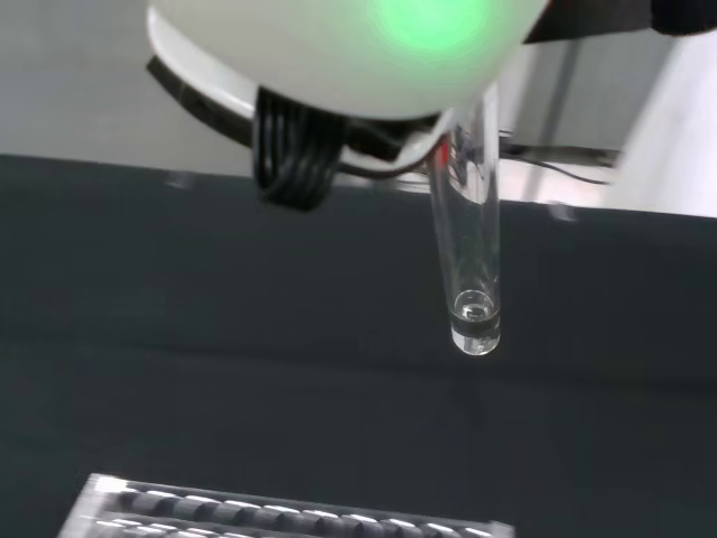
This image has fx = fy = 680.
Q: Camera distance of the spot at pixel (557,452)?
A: 56.5 centimetres.
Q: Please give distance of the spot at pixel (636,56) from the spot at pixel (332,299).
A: 95.2 centimetres.
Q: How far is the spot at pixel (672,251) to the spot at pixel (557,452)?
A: 38.7 centimetres.
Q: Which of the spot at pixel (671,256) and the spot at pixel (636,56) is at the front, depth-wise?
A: The spot at pixel (671,256).
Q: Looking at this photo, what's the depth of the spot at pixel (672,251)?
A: 83.7 centimetres.
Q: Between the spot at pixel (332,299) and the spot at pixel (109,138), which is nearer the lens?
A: The spot at pixel (332,299).
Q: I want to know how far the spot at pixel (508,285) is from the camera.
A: 75.1 centimetres.
